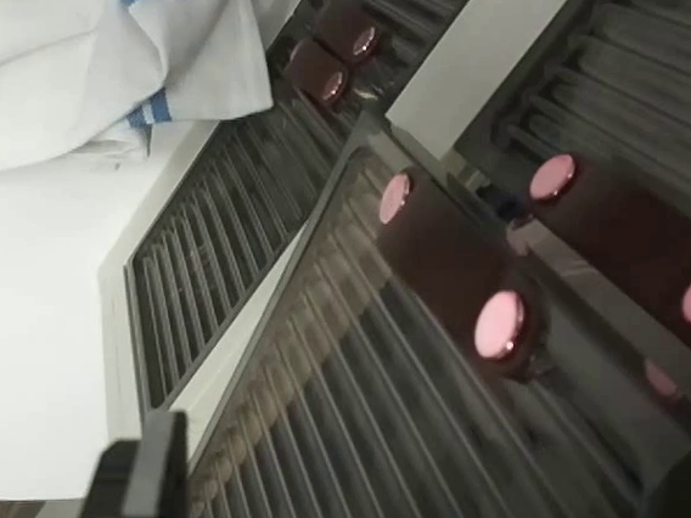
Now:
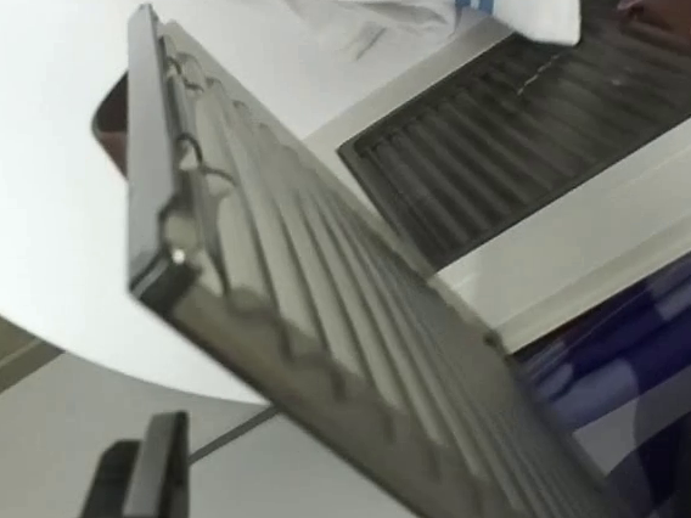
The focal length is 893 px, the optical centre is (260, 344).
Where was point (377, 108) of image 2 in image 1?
[154, 208]
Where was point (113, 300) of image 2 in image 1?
[16, 451]
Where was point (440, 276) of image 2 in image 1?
hidden
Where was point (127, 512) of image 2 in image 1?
on the gripper
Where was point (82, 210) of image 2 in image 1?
out of view
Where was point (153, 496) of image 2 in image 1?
on the gripper
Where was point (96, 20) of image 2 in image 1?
out of view
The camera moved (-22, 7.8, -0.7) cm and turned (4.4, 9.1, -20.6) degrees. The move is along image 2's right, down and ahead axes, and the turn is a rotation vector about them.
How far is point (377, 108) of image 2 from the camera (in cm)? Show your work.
Same point in image 1: (154, 208)
Lens distortion: small
Corrected for the turn = (154, 208) rotated by (-4.4, -9.1, 20.6) degrees = (55, 219)
Shift in x = 55 - 377 = -322 px
Pixels from centre = 55 - 260 = -205 px
Depth = (focal length * move right - pixels from centre * move ahead) / shift = (893 * (-22) - (-205) * (-0.7)) / (-322) = (-19646 - 143.5) / (-322) = -19789.5 / (-322) = 61.5 cm
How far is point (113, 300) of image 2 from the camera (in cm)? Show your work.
Same point in image 1: (16, 451)
Lens distortion: small
Corrected for the turn = (16, 451) rotated by (-4.4, -9.1, 20.6) degrees = (-182, 402)
Shift in x = -182 - 113 = -295 px
Pixels from centre = -182 - 260 = -442 px
Depth = (focal length * move right - pixels from centre * move ahead) / shift = (893 * (-22) - (-442) * (-0.7)) / (-295) = (-19646 - 309.4) / (-295) = -19955.4 / (-295) = 67.6 cm
